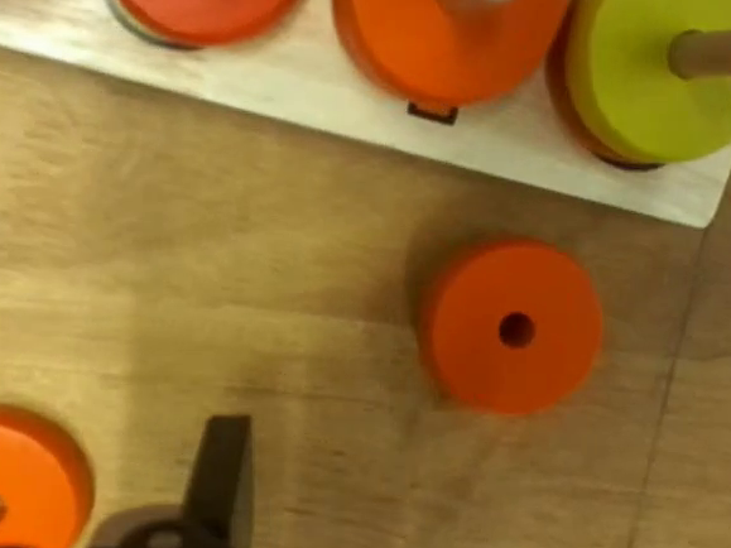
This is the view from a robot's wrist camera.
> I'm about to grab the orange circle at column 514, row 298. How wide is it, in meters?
I'd put it at 0.038 meters.
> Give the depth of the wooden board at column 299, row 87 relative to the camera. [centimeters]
Around 16.8 centimeters.
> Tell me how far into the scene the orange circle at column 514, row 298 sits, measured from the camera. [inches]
I'd estimate 7.3 inches.
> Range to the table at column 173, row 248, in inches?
Roughly 7.3 inches.
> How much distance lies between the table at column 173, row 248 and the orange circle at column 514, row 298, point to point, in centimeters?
I'd say 6.9 centimeters.
